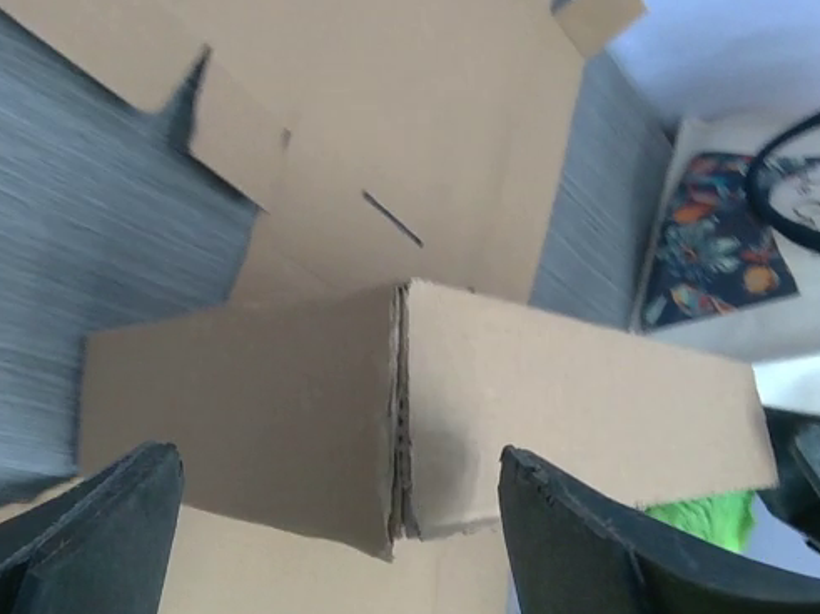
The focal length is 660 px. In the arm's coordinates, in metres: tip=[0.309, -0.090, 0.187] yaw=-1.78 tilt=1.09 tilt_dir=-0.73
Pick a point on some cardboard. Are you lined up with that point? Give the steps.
Cardboard: pixel (348, 419)
Where the gripper would land, going straight down: (54, 417)
Error right in the picture ~ 0.008 m
Error up in the picture ~ 0.008 m
Picture right, in the arm's axes = (cos(yaw), sin(yaw)) = (cos(-1.78), sin(-1.78)) = (-0.208, -0.978)
Picture up, in the arm's axes = (-sin(yaw), cos(yaw)) = (0.978, -0.208)
Move = error right * picture right + error up * picture up = 0.008 * (-0.208, -0.978) + 0.008 * (0.978, -0.208) = (0.006, -0.009) m
Goal = tip + move = (0.309, -0.090) + (0.006, -0.009) = (0.315, -0.099) m
Distance to move = sqrt(0.006**2 + (-0.009)**2) = 0.011 m
Lined up (within 0.02 m)? 0.011 < 0.02, so yes
